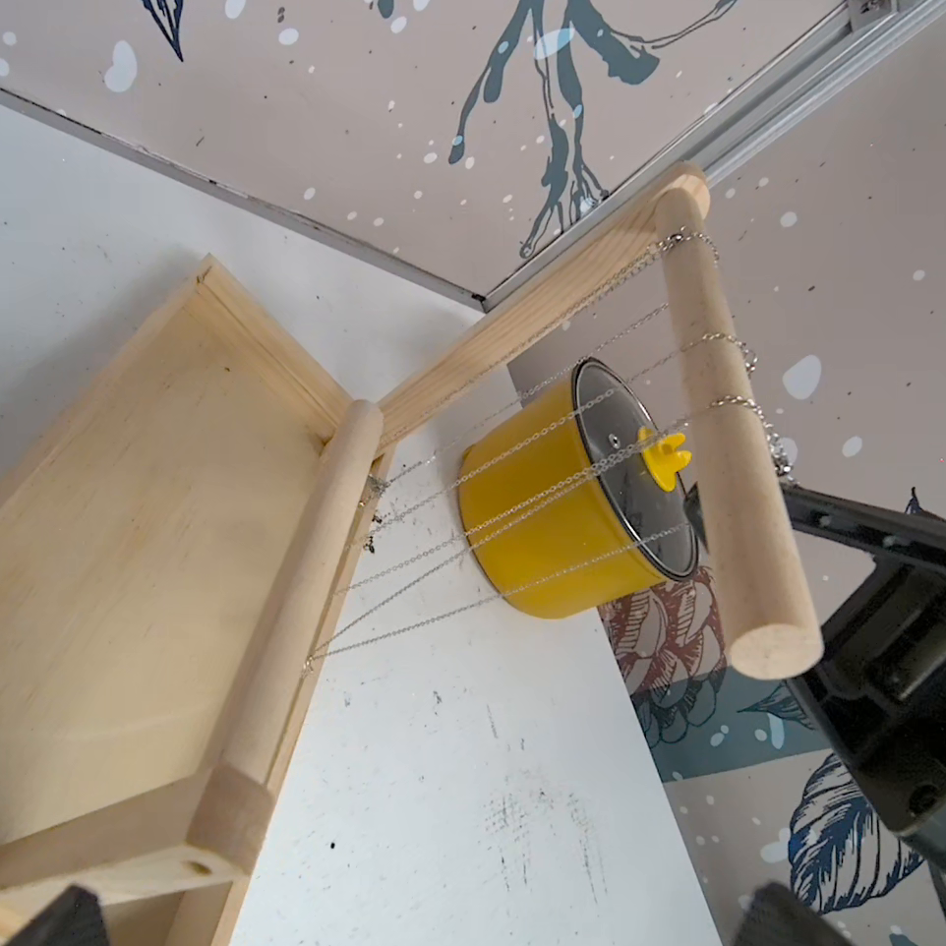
> How far does the yellow pot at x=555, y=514 sit to either side of the jaws? Roughly is fine.
9 cm to the right
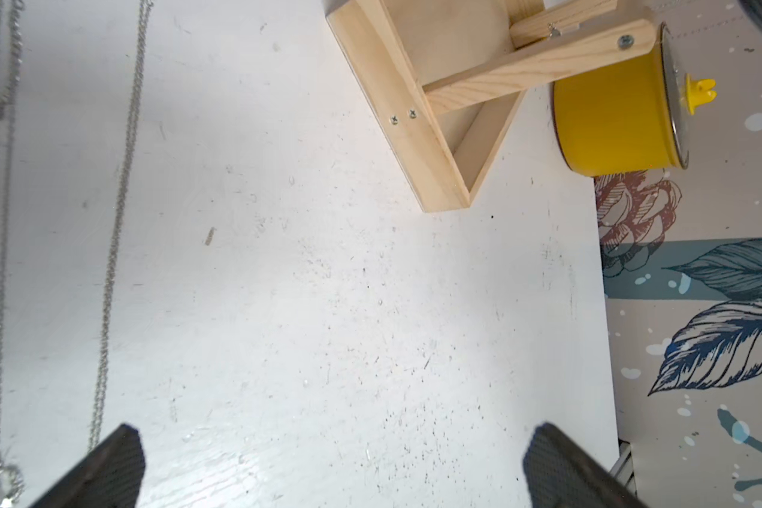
> How far does the pale wooden jewelry display stand at x=388, y=67 sit to either side of the jaws? Roughly is fine.
3 cm to the right
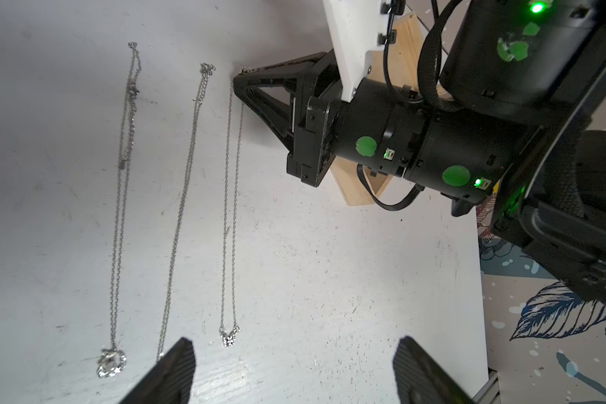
> How far does the white screwed bracket at x=350, y=30 sit to either side of the jaws? Roughly is fine.
3 cm to the right
